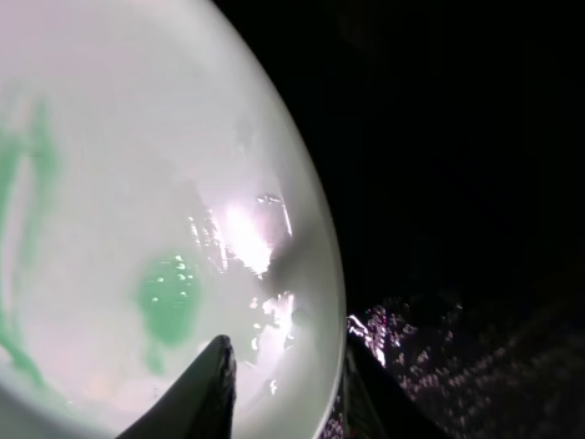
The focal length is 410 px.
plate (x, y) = [71, 185]
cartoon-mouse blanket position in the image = not in the image
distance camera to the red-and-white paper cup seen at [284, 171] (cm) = no red-and-white paper cup in this image
